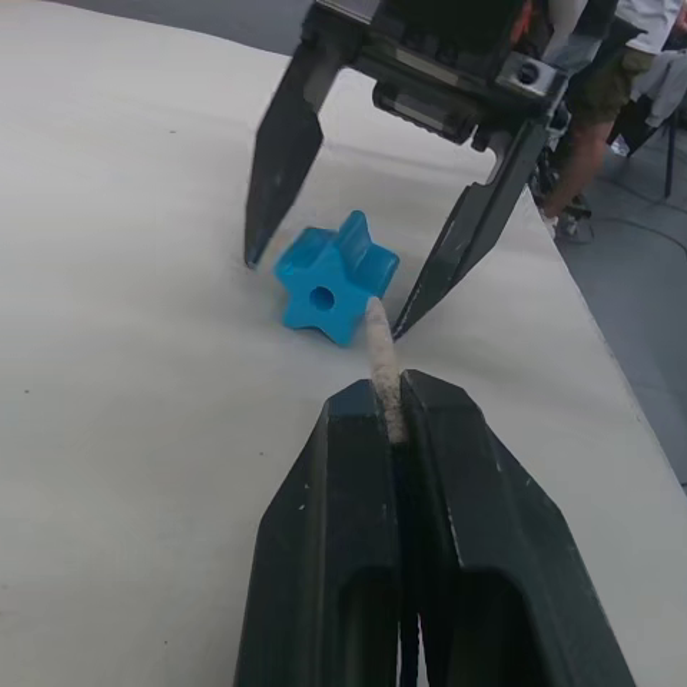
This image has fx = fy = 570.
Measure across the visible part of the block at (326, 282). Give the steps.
Real span ≈ 3.8 cm
Endpoints: (294, 328), (367, 225)
Span in the image = sqrt((367 - 294)^2 + (328 - 225)^2) = 126 px
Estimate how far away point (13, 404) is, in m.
0.13
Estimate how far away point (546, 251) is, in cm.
25.2
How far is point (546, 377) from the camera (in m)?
0.17
